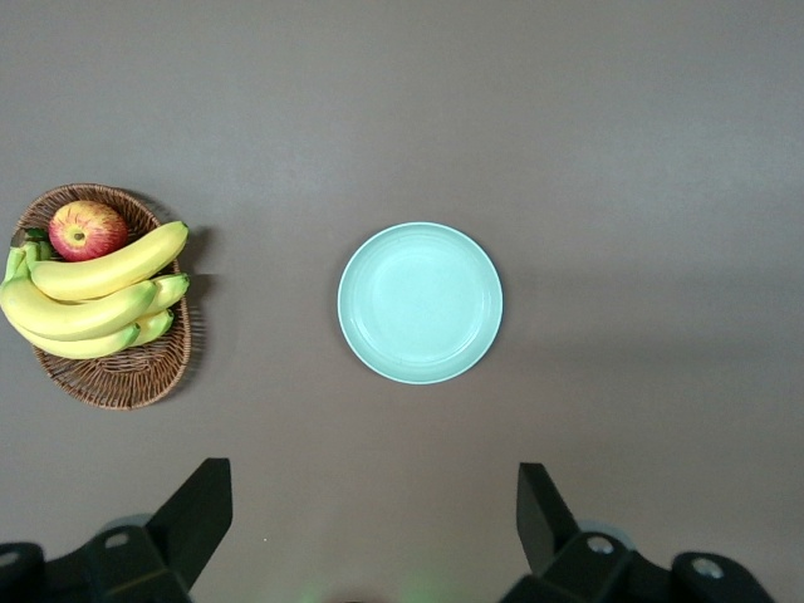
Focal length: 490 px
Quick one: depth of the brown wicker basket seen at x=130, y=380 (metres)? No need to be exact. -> 0.63 metres
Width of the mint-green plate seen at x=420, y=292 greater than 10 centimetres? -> yes
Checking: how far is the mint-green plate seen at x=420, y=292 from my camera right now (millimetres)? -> 607 millimetres
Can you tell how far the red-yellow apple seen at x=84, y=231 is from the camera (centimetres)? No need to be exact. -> 54 centimetres
